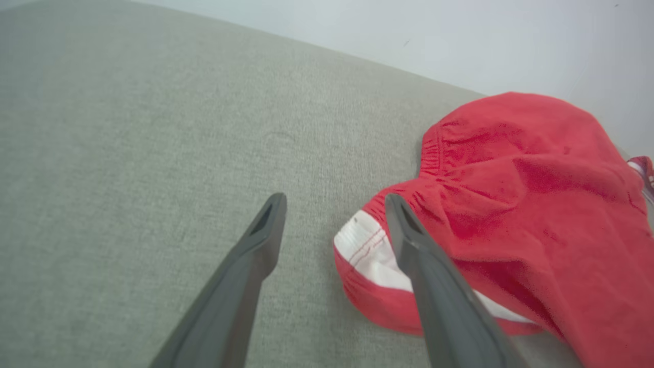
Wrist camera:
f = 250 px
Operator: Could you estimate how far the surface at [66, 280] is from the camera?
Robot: 4.3in
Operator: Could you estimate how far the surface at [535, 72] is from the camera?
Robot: 21.9in
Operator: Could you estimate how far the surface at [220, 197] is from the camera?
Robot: 5.9in
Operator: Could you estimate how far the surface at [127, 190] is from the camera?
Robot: 5.5in
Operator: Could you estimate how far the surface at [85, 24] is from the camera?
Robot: 9.4in
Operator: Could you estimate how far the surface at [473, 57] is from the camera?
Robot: 21.2in
